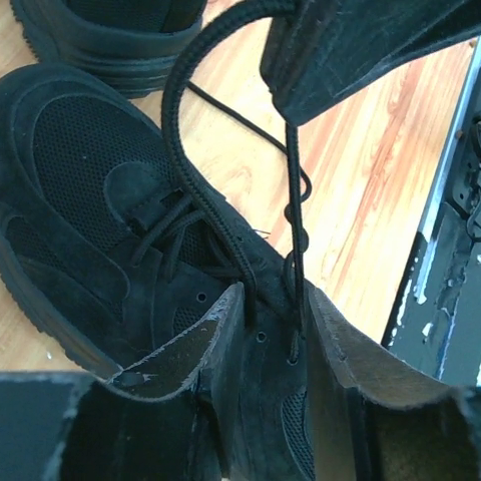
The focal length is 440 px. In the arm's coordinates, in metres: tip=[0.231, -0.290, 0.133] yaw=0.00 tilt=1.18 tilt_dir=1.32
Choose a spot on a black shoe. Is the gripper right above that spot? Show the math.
Black shoe: at (122, 39)
Where the gripper would land: (164, 313)
Offset right in the image ~ -0.048 m
Offset up in the image ~ 0.124 m
Image right, in the arm's axes = (cos(yaw), sin(yaw)) = (cos(0.00), sin(0.00)) = (1.000, 0.000)
Image up, in the arm's axes = (-sin(yaw), cos(yaw)) = (0.000, 1.000)
Move = offset right * image right + offset up * image up = -0.048 * (1.000, 0.000) + 0.124 * (0.000, 1.000) = (-0.048, 0.124) m
New position = tip + move = (0.231, -0.290) + (-0.048, 0.124) = (0.183, -0.166) m
Distance to move = sqrt((-0.048)**2 + 0.124**2) = 0.133 m
Lined up (within 0.02 m)? 0.133 >= 0.02, so no
